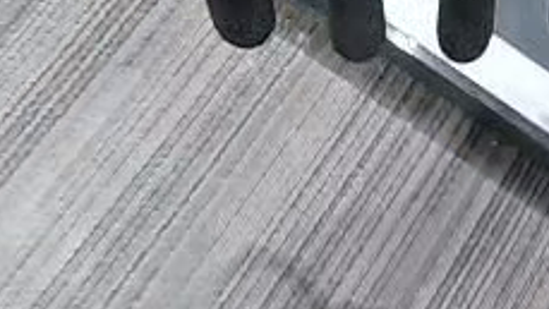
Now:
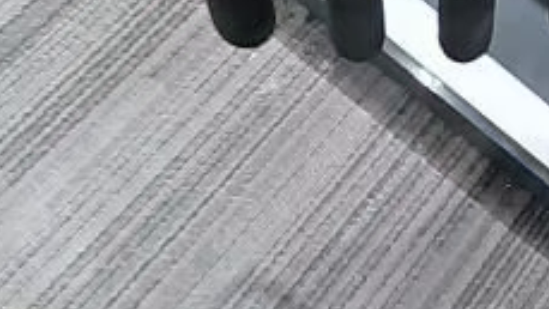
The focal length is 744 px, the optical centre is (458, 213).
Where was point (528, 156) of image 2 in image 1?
[511, 111]
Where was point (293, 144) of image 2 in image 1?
[277, 121]
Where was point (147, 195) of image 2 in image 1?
[136, 185]
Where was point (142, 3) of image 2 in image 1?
out of view
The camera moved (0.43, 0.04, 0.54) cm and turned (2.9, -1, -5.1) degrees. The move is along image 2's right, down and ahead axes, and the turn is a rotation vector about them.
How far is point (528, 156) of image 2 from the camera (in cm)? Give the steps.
In image 1: (511, 111)
Lens distortion: small
Without the rotation = (511, 111) rotated by (-2.9, 1, 5.1) degrees = (531, 155)
Shift in x = 531 − 528 = 3 px, too small to triangulate
Estimated depth ≈ 54.9 cm
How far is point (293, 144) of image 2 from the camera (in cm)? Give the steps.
In image 1: (277, 121)
Lens distortion: small
Without the rotation = (277, 121) rotated by (-2.9, 1, 5.1) degrees = (299, 144)
Shift in x = 299 − 293 = 6 px, too small to triangulate
Estimated depth ≈ 64.6 cm
